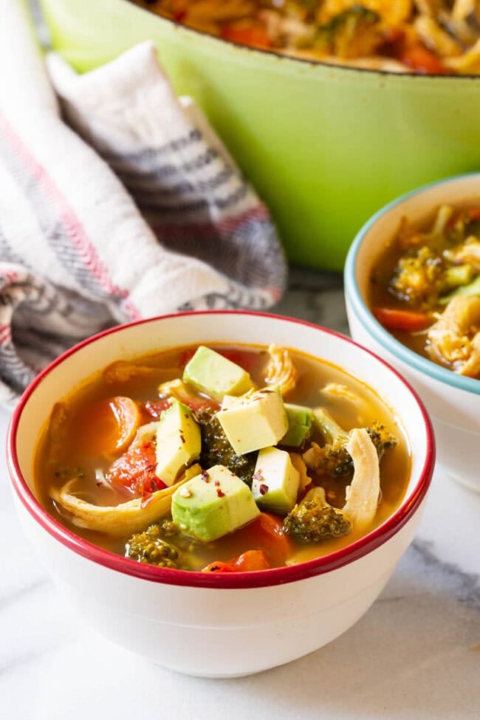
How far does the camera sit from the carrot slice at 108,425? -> About 516 millimetres.
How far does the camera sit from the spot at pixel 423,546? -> About 545 millimetres.
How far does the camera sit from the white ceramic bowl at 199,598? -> About 429 millimetres.
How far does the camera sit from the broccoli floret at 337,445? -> About 492 millimetres.
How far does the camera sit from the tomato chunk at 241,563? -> About 450 millimetres.
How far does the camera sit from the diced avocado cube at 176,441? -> About 481 millimetres.
